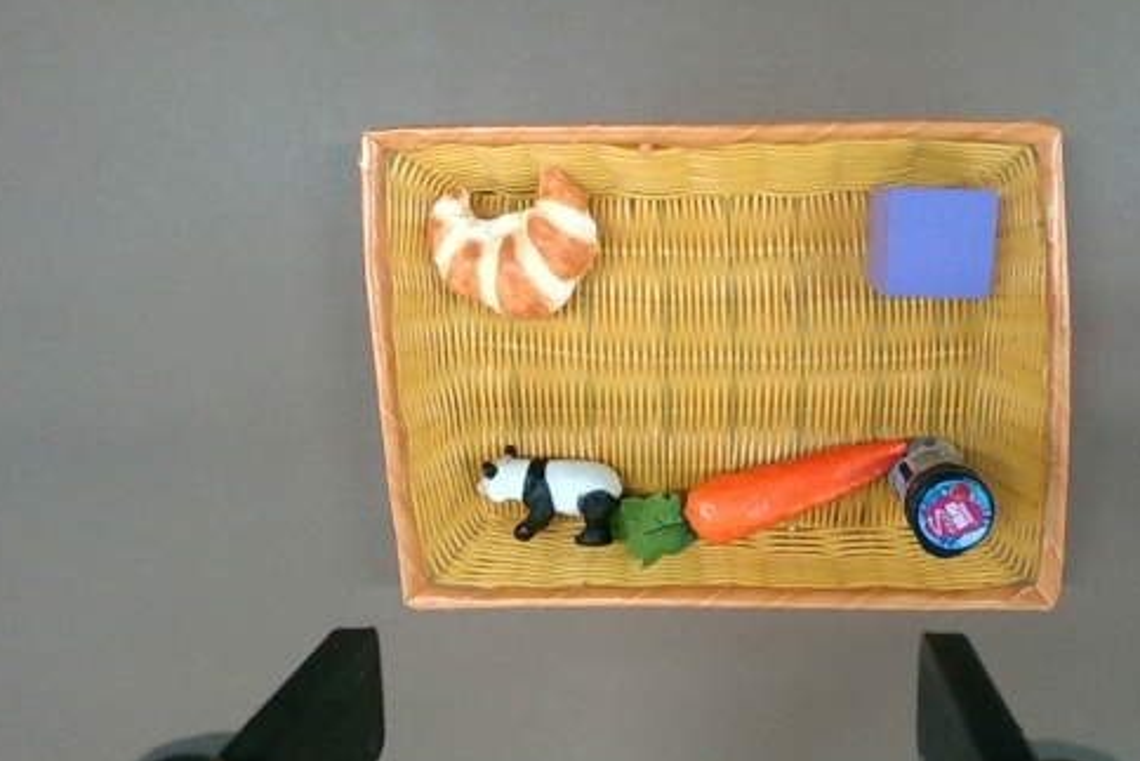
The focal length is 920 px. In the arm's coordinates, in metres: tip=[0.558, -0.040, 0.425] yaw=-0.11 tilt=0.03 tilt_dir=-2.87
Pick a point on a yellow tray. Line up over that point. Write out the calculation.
Yellow tray: pixel (724, 342)
Spot straight below the gripper: (708, 374)
Error right in the picture ≈ 0.011 m
Error up in the picture ≈ 0.020 m
Picture right, in the arm's axes = (cos(yaw), sin(yaw)) = (cos(-0.11), sin(-0.11)) = (0.994, -0.110)
Picture up, in the arm's axes = (-sin(yaw), cos(yaw)) = (0.110, 0.994)
Move = error right · picture right + error up · picture up = 0.011 · (0.994, -0.110) + 0.020 · (0.110, 0.994) = (0.013, 0.019) m
Goal = tip + move = (0.558, -0.040) + (0.013, 0.019) = (0.571, -0.021) m
Distance to move = √(0.013² + 0.019²) = 0.023 m
Lined up before the move (within 0.02 m)? 0.023 ≥ 0.02, so no
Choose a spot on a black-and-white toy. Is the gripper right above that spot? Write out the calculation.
Black-and-white toy: pixel (554, 486)
Spot straight below the gripper: (708, 374)
Error right in the picture ≈ -0.096 m
Error up in the picture ≈ -0.064 m
Picture right, in the arm's axes = (cos(yaw), sin(yaw)) = (cos(-0.11), sin(-0.11)) = (0.994, -0.110)
Picture up, in the arm's axes = (-sin(yaw), cos(yaw)) = (0.110, 0.994)
Move = error right · picture right + error up · picture up = -0.096 · (0.994, -0.110) + (-0.064) · (0.110, 0.994) = (-0.102, -0.053) m
Goal = tip + move = (0.558, -0.040) + (-0.102, -0.053) = (0.456, -0.093) m
Distance to move = √((-0.102)² + (-0.053)²) = 0.115 m
Lined up (within 0.02 m)? 0.115 ≥ 0.02, so no
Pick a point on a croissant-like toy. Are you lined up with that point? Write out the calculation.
Croissant-like toy: pixel (519, 262)
Spot straight below the gripper: (708, 374)
Error right in the picture ≈ -0.107 m
Error up in the picture ≈ 0.075 m
Picture right, in the arm's axes = (cos(yaw), sin(yaw)) = (cos(-0.11), sin(-0.11)) = (0.994, -0.110)
Picture up, in the arm's axes = (-sin(yaw), cos(yaw)) = (0.110, 0.994)
Move = error right · picture right + error up · picture up = -0.107 · (0.994, -0.110) + 0.075 · (0.110, 0.994) = (-0.098, 0.086) m
Goal = tip + move = (0.558, -0.040) + (-0.098, 0.086) = (0.460, 0.046) m
Distance to move = √((-0.098)² + 0.086²) = 0.130 m
Lined up (within 0.02 m)? 0.130 ≥ 0.02, so no
